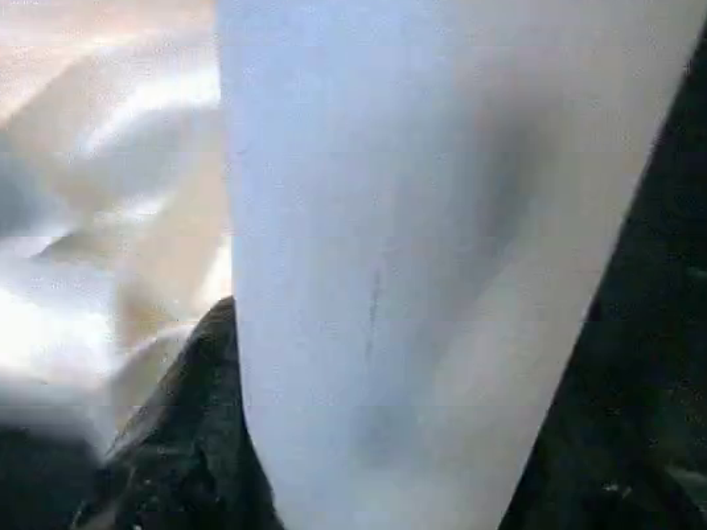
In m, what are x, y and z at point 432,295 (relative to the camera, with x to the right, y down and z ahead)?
(0.008, 0.003, 0.053)

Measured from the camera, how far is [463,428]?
0.202 feet

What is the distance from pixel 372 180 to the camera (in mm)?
48

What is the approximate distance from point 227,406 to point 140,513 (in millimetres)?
18

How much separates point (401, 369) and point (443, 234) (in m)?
0.016

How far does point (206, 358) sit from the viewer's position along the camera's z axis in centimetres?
7.4

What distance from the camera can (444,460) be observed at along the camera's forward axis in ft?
0.209

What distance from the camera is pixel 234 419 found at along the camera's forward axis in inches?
2.69

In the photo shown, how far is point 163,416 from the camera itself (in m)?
0.065

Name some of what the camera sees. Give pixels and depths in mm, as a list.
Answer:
- tube [432, 253]: 51 mm

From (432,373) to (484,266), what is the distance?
0.014 metres

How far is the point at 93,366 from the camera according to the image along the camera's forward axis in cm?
16.8

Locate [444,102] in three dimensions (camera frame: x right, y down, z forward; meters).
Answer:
(0.007, -0.013, 0.044)

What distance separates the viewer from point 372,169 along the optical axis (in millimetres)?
47
